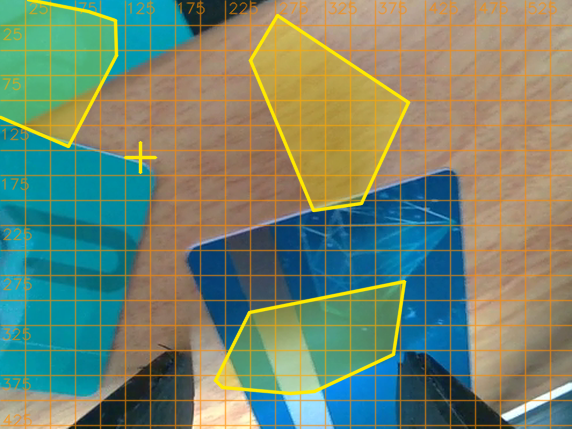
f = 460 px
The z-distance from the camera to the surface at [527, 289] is 10 centimeters.
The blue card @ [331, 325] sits 10 centimeters from the camera.
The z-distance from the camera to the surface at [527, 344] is 11 centimeters.
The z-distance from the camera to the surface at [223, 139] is 8 centimeters.
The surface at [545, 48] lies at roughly 8 centimeters from the camera.
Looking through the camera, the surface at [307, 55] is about 7 centimeters away.
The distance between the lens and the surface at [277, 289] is 9 centimeters.
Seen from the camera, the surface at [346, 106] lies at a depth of 8 centimeters.
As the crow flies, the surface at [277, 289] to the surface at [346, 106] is 4 centimeters.
